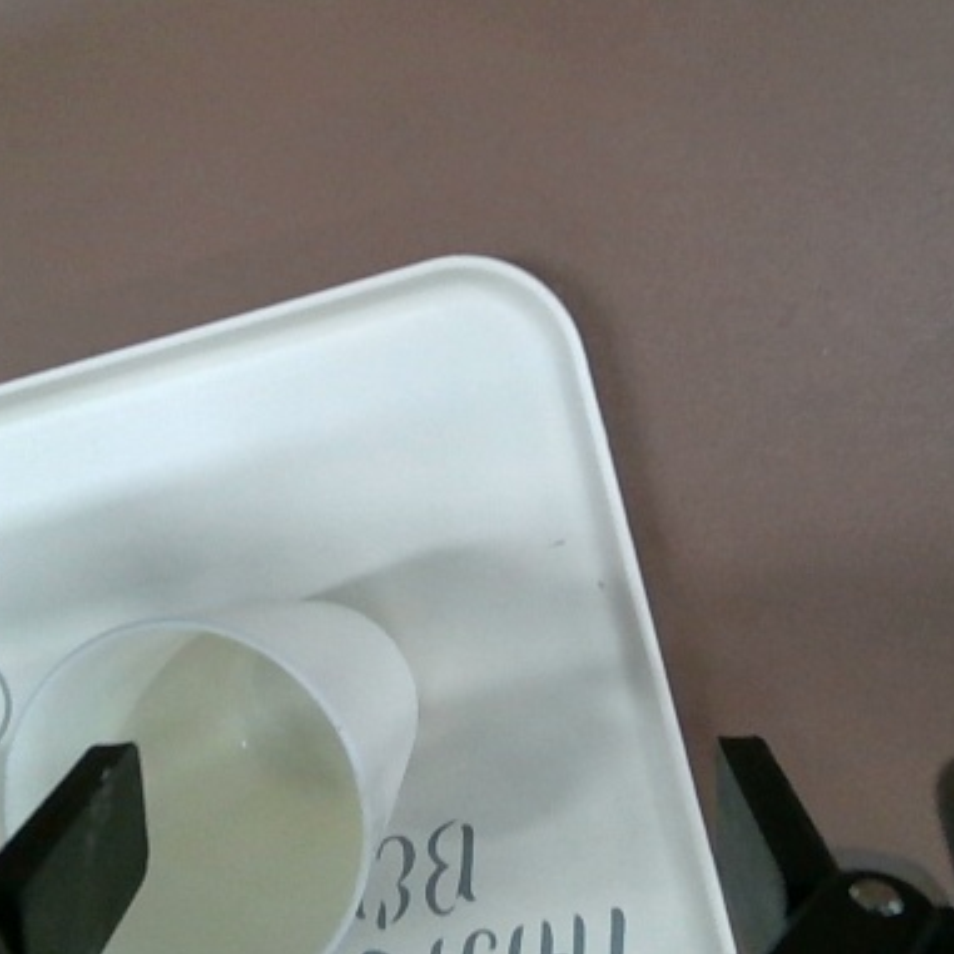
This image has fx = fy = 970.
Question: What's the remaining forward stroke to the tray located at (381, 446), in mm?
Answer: 107 mm.

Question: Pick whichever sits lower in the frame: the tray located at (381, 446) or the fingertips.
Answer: The fingertips.

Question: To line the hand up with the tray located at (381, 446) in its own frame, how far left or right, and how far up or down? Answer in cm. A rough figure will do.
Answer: Left 2 cm and up 4 cm.

